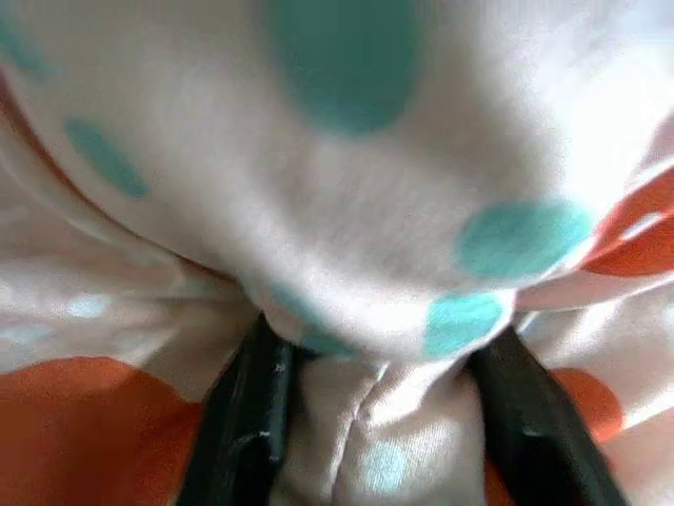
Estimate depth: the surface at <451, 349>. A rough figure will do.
The camera is 7 centimetres from the surface at <451, 349>.
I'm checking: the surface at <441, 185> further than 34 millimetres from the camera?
Yes
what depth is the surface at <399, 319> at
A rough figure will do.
That's 6 centimetres.
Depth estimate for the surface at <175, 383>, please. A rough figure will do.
Approximately 9 centimetres.
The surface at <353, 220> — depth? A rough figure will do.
That's 5 centimetres.
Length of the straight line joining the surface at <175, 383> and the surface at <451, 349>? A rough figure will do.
Around 6 centimetres.
